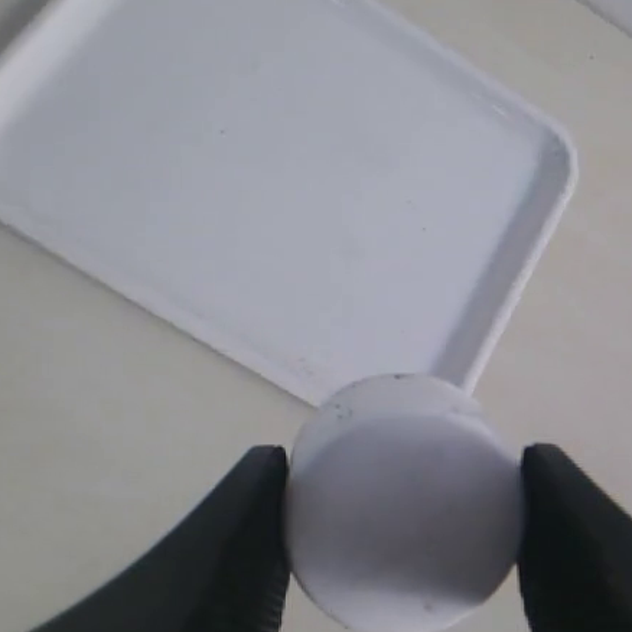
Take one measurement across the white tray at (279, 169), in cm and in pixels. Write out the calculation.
Real span ≈ 26.5 cm
Opposite edges: (37, 20), (512, 305)
Span in pixels = √((512 - 37)² + (305 - 20)²) = 554 px
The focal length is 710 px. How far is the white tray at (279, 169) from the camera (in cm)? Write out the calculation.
Distance = focal length · real span / span in pixels = 710 · 26.5 / 554 = 34.0 cm
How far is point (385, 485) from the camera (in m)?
0.101
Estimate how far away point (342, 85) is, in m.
0.373
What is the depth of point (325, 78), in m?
0.371
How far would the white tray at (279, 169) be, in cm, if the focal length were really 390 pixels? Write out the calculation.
Distance = focal length · real span / span in pixels = 390 · 26.5 / 554 = 18.7 cm
